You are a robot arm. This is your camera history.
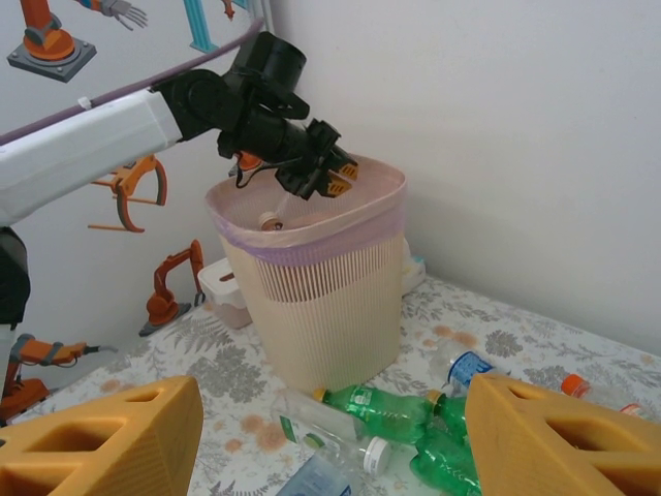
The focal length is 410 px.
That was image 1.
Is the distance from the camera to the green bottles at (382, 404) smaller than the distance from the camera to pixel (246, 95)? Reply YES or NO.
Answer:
NO
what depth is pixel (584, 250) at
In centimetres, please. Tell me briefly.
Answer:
Somewhere near 65.4cm.
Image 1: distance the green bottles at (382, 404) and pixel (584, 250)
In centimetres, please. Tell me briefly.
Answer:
Approximately 41.7cm.
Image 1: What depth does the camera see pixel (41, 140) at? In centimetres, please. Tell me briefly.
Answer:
Roughly 34.1cm.
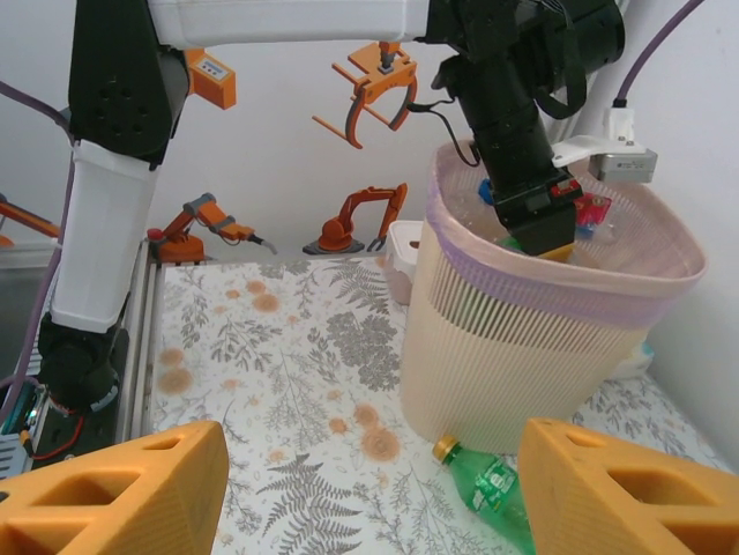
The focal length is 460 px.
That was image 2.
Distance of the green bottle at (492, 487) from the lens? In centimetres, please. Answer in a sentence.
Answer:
The camera is 46.1cm from the green bottle at (492, 487).
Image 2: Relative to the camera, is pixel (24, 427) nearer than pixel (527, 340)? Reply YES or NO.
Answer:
NO
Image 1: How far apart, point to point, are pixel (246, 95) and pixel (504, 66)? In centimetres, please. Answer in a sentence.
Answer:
It's about 42.1cm.
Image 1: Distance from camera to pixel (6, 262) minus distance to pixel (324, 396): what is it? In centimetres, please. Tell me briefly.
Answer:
Something like -23.4cm.
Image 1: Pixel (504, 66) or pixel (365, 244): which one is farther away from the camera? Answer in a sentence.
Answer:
Pixel (504, 66) is the more distant one.
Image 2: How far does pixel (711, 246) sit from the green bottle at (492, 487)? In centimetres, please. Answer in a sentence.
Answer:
It's about 48.8cm.
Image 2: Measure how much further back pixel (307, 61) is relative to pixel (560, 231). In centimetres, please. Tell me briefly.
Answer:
Roughly 27.4cm.
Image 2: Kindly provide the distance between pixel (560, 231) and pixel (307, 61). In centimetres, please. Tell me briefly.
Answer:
About 46.7cm.
